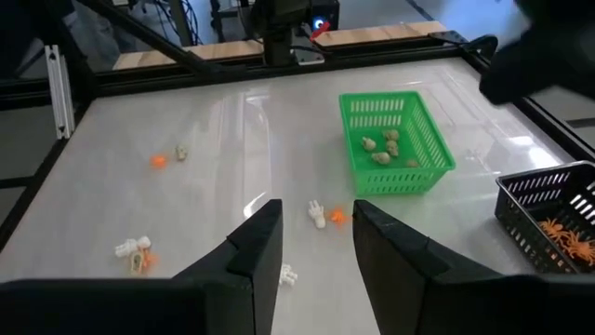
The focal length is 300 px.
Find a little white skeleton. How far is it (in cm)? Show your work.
Location: (317, 209)
Opposite edges: (315, 200), (317, 227)
Apparent size = sqrt((317 - 315)^2 + (227 - 200)^2) = 27 px
Real size: about 3.2 cm
Depth = focal length * real size / apparent size = 300 * 3.2 / 27 = 35.6 cm
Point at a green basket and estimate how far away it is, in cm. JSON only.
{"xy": [375, 112], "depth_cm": 43.7}
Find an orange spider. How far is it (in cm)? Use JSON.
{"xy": [577, 247], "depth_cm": 29.8}
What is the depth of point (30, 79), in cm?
57.8
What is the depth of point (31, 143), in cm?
47.8
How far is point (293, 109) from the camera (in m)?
0.506
